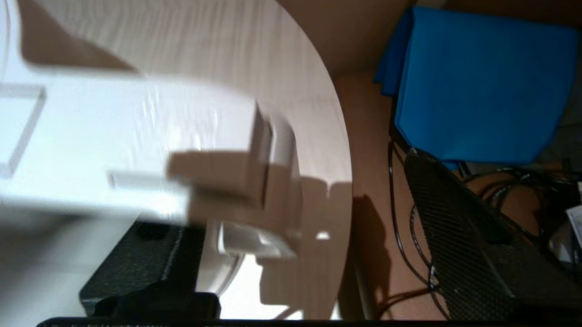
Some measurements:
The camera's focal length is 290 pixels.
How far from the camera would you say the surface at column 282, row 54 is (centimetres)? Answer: Looks like 27.9 centimetres.
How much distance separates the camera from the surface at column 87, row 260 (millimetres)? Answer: About 214 millimetres from the camera.
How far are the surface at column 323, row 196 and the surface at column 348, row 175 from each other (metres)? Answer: It comes to 0.026 metres.
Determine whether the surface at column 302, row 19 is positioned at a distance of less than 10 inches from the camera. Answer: nope
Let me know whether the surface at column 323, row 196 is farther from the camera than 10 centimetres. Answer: yep
